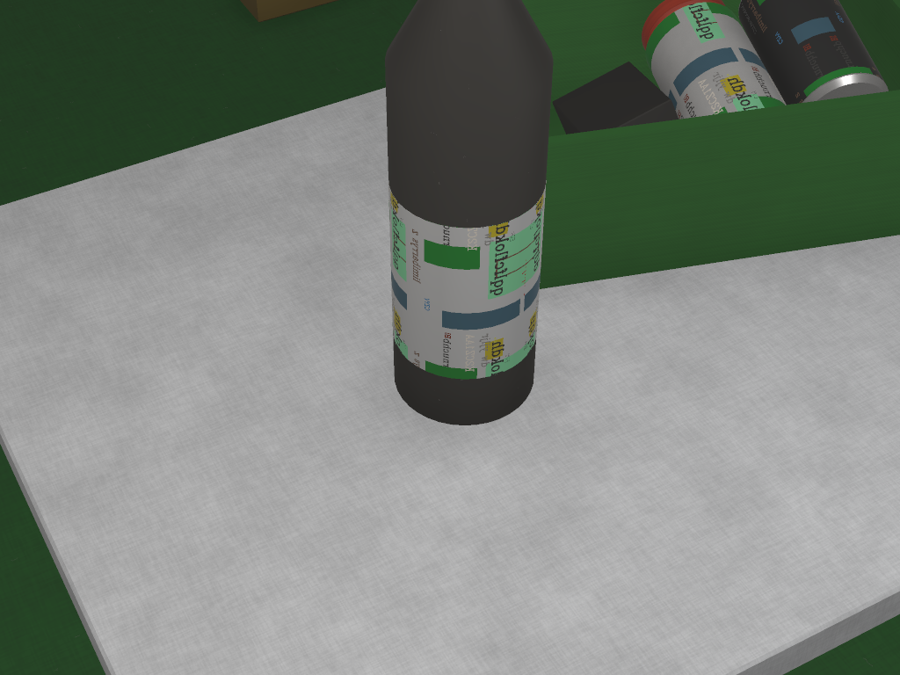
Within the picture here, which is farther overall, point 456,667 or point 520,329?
point 520,329

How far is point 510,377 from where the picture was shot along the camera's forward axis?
89.5 centimetres

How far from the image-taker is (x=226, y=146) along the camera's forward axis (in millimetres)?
1115

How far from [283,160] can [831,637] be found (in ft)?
1.73

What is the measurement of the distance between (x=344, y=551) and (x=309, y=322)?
0.628 ft

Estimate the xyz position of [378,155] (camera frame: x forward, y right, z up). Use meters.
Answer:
(1.108, -0.053, 0.135)

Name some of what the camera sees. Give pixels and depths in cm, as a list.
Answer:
- can (809, 49): 100.1 cm

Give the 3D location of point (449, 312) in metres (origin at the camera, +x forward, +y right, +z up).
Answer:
(0.848, 0.000, 0.014)

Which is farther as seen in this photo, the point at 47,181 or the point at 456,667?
the point at 47,181

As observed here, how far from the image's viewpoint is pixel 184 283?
1.00 meters

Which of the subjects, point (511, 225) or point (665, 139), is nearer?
point (511, 225)

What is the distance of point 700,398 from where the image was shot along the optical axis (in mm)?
928

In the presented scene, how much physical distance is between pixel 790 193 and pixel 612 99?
0.14 m

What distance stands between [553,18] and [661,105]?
0.13m

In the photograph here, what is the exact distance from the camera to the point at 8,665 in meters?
1.52

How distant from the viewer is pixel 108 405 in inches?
36.28

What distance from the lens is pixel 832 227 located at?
102.4cm

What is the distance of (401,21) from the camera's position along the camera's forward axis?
94.89 inches
